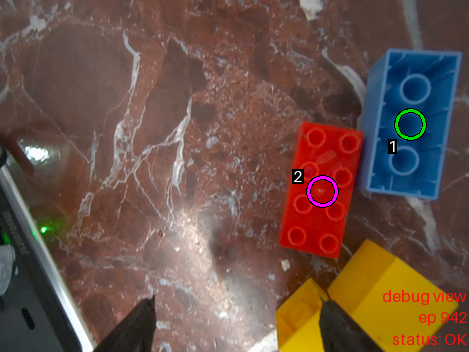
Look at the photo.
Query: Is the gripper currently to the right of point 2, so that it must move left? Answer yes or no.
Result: No.
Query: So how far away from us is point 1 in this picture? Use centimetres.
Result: Looking through the camera, point 1 is about 10.8 centimetres away.
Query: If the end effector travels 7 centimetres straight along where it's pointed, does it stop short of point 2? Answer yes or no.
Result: No.
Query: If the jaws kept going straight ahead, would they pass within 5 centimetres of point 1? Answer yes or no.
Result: No.
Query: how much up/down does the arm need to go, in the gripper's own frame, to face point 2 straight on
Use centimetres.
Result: Aligning the fingers with point 2, as seen in the wrist camera, takes a vertical move of 3.4 centimetres up.
